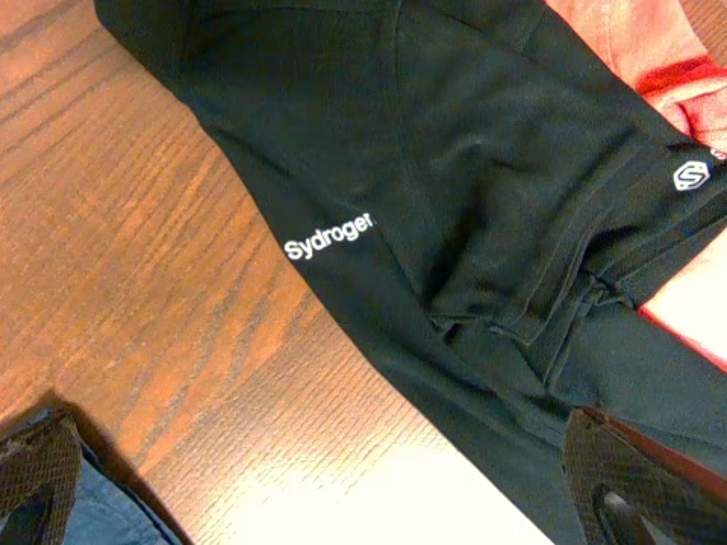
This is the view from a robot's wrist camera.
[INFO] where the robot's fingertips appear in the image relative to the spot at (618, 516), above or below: above
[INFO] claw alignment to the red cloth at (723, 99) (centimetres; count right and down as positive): (24.0, -4.4)
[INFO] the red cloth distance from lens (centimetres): 28.9
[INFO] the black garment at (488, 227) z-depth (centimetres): 29.1
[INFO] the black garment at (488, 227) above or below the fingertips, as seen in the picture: above
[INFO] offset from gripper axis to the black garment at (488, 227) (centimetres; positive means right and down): (10.0, 2.7)
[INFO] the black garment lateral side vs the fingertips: right
